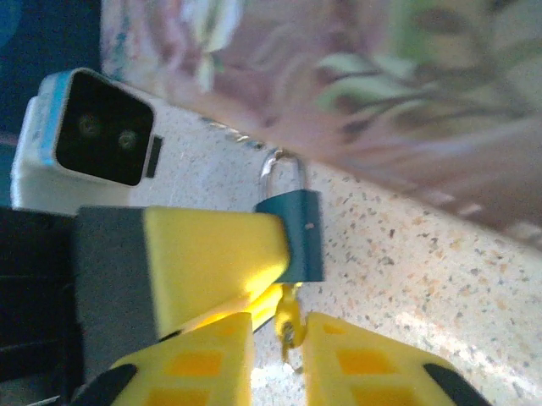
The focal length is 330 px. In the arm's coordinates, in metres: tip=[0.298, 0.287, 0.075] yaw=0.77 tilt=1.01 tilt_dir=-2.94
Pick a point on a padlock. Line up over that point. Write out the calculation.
Padlock: at (296, 206)
Spot straight below the gripper: (405, 293)
Error right in the image: about 0.001 m
Error up in the image: about 0.034 m
Image right, in the arm's axes = (cos(yaw), sin(yaw)) = (cos(0.77), sin(0.77)) = (0.718, 0.696)
Image up, in the arm's axes = (-sin(yaw), cos(yaw)) = (-0.696, 0.718)
Move = error right * image right + error up * image up = 0.001 * (0.718, 0.696) + 0.034 * (-0.696, 0.718) = (-0.023, 0.025) m
New position = tip + move = (0.298, 0.287) + (-0.023, 0.025) = (0.275, 0.312) m
Length of the move = sqrt((-0.023)^2 + 0.025^2) = 0.034 m
Already lined up (within 0.02 m)? 0.034 >= 0.02, so no
